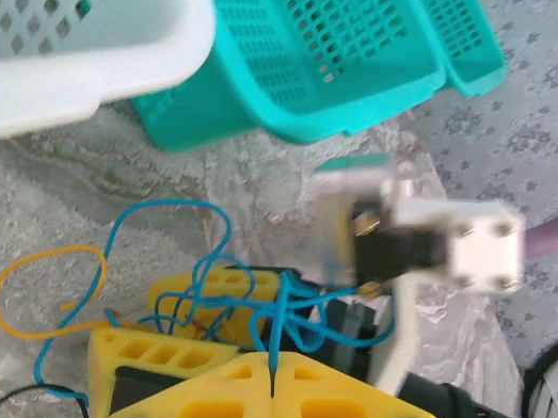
### Find the depth of pixel 370,335. Roughly is fine.
approx. 158 millimeters

### Estimate how far from the lens pixel 0,123 is. Roughly is fine.
approx. 87 millimeters

### distance pixel 0,130 and pixel 514,119
Roughly is fine.
approx. 604 millimeters

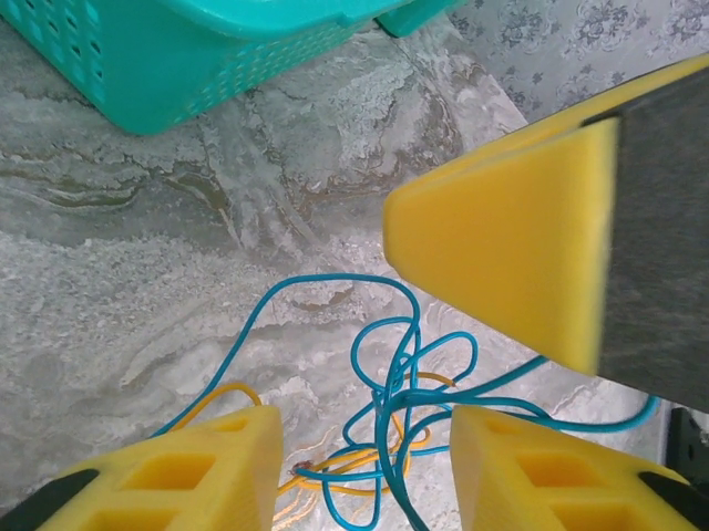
### Find the depth of pixel 363,195. Roughly is fine.
approx. 272 millimeters

### Estimate how far from the lens pixel 106,302 is. Roughly is fine.
approx. 162 millimeters

### distance pixel 290,416 and pixel 187,261
Roughly is fine.
approx. 80 millimeters

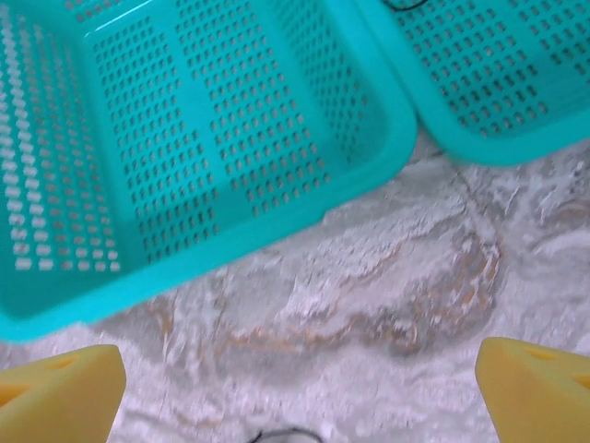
### Find the depth of pixel 489,15. Roughly is fine.
approx. 289 millimeters

### Estimate how far from the lens pixel 305,22 is. Roughly is fine.
approx. 253 millimeters

### distance pixel 217,353 and pixel 233,43
Roughly is fine.
approx. 275 millimeters

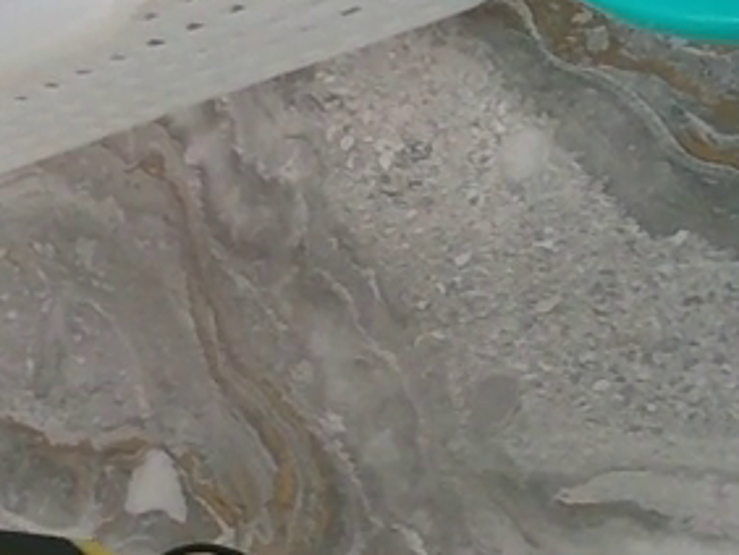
### Find the depth of pixel 541,14. Roughly is fine.
approx. 234 millimeters

### Estimate how far from the lens pixel 446,92 is. Roughly is fine.
approx. 242 millimeters

### distance pixel 645,247 and pixel 410,386
Roughly is fine.
approx. 59 millimeters

